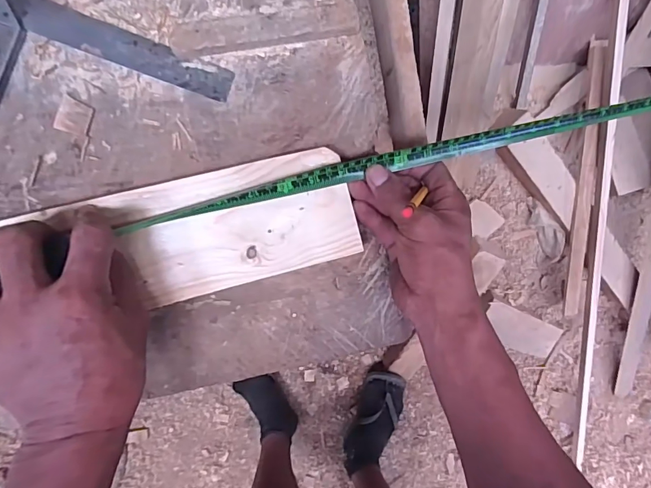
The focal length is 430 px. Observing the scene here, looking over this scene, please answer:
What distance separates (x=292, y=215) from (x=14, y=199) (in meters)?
0.228

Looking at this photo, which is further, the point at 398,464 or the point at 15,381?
the point at 398,464

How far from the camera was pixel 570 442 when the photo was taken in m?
1.108

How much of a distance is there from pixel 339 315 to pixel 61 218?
0.236 meters

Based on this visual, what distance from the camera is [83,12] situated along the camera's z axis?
38.7 cm

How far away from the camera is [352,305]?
1.323 feet

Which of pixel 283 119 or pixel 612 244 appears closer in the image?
pixel 283 119

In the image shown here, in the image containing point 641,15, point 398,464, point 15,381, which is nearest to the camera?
point 15,381

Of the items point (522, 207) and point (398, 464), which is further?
point (398, 464)

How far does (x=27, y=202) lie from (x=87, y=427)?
0.200 metres

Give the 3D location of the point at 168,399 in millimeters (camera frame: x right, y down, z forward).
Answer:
(-384, 392, 1172)

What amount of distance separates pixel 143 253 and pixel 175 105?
128 mm

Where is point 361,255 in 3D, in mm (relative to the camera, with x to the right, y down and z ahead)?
(36, 11, 398)

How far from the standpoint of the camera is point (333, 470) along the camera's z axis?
3.797ft

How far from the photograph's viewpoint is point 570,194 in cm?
84.5

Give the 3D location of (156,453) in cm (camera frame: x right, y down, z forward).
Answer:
(-41.2, 52.8, 117.2)

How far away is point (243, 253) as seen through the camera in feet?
1.222

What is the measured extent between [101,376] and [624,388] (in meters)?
1.296

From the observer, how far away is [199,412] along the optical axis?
116.4 centimetres

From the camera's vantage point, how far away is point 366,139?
391mm

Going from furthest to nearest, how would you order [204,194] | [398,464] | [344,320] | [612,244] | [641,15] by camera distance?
1. [398,464]
2. [612,244]
3. [641,15]
4. [344,320]
5. [204,194]

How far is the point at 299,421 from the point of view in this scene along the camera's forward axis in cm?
115.3

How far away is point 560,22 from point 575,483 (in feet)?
2.625
